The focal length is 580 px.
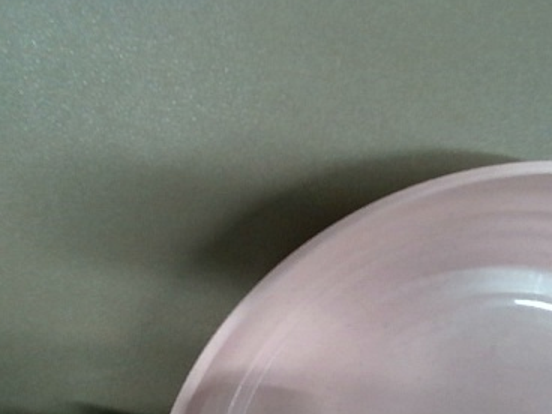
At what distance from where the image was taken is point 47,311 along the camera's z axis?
160 millimetres

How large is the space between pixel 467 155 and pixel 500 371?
0.064m

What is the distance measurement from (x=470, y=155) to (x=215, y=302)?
8.2 centimetres

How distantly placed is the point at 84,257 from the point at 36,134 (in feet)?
0.117

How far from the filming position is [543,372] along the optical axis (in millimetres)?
171

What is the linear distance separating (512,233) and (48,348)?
135mm

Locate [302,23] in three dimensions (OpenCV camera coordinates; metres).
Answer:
(0.007, -0.048, 0.157)

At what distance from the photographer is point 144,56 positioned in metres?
0.155

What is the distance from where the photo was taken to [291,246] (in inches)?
6.45

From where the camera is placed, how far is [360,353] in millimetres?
166

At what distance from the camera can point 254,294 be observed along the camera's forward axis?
14.6 cm

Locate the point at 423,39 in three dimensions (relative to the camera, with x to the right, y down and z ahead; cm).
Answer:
(3.9, -4.4, 16.0)

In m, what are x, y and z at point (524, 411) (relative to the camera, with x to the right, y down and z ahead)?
(0.074, 0.061, 0.172)

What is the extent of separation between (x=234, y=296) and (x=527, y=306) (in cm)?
8.4

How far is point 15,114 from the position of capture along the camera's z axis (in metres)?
0.154

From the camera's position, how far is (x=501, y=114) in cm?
16.4

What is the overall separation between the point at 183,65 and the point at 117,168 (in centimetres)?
3.3

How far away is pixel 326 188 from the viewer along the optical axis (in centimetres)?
16.2
